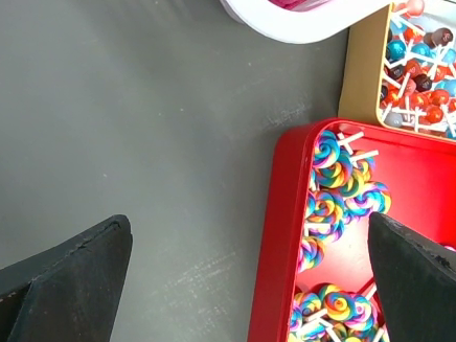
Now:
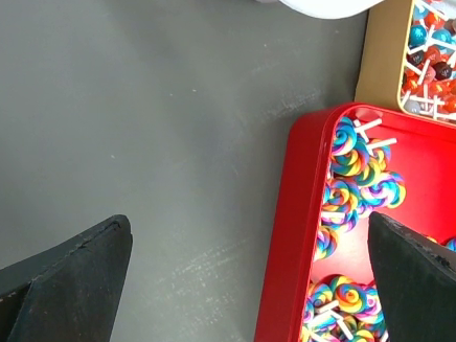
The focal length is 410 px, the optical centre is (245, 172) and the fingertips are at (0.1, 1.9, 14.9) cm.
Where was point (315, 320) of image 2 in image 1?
[303, 328]
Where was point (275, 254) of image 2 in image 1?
[264, 264]
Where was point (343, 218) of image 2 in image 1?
[329, 228]
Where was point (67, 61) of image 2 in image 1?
[60, 81]
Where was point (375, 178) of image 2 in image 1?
[360, 189]
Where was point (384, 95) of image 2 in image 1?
[364, 110]
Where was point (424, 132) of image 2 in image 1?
[407, 142]
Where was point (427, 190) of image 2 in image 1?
[412, 199]
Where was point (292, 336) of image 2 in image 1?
out of view
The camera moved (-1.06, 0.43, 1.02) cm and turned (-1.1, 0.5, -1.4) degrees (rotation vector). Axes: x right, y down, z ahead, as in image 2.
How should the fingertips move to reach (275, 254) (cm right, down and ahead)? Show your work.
Match in image 1: (264, 264)
Lens distortion: small
Without the rotation = (264, 264) rotated by (1.1, -0.5, 1.4) degrees = (258, 256)
Disparity in x = 258 - 275 = -17 px
Pixels from centre = 258 - 245 = 13 px
Depth = (focal length · move right - pixels from centre · move ahead) / disparity = (410 · (-1.06) - 13 · 1.02) / (-17) = (-434.6 - 13.26) / (-17) = -447.86 / (-17) = 26.3 cm
Right of the camera = (x - centre x) · depth / focal length = (275 - 245) · 26.3 / 410 = 1.9 cm
Down from the camera = (y - centre y) · depth / focal length = (254 - 172) · 26.3 / 410 = 5.3 cm
Offset = (right, down, depth) - fingertips = (1.9, 5.3, 26.3) - (0.1, 1.9, 14.9) = (1.8, 3.4, 11.4) cm
Is that point where the fingertips would close? no
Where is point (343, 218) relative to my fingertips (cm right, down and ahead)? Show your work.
Match in image 1: (329, 228)
Lens distortion: small
Without the rotation = (329, 228) rotated by (1.1, -0.5, 1.4) degrees = (324, 222)
Disparity in x = 324 - 343 = -19 px
Pixels from centre = 324 - 245 = 79 px
Depth = (focal length · move right - pixels from centre · move ahead) / disparity = (410 · (-1.06) - 79 · 1.02) / (-19) = (-434.6 - 80.58) / (-19) = -515.18 / (-19) = 27.1 cm
Right of the camera = (x - centre x) · depth / focal length = (343 - 245) · 27.1 / 410 = 6.5 cm
Down from the camera = (y - centre y) · depth / focal length = (218 - 172) · 27.1 / 410 = 3.0 cm
Offset = (right, down, depth) - fingertips = (6.5, 3.0, 27.1) - (0.1, 1.9, 14.9) = (6.4, 1.1, 12.2) cm
Is that point where the fingertips would close? no
